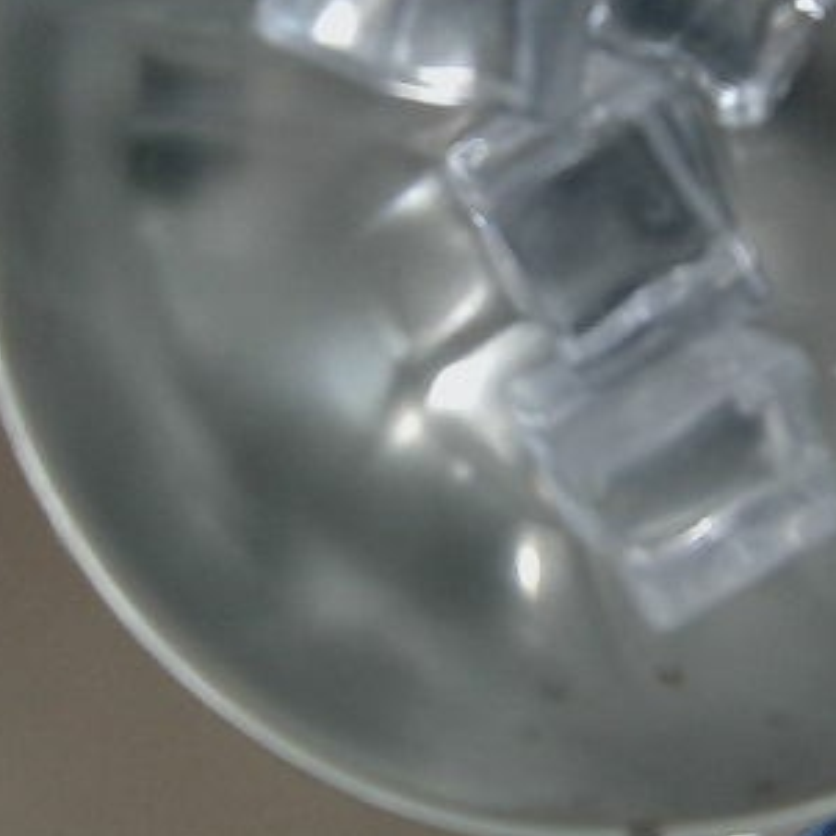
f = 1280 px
Along the viewing direction, how far away is the ice located at x=687, y=463? Measure in mm. 122 millimetres.
How much jaw opening does the ice located at x=687, y=463 require? Measure in mm. Looks like 27 millimetres.
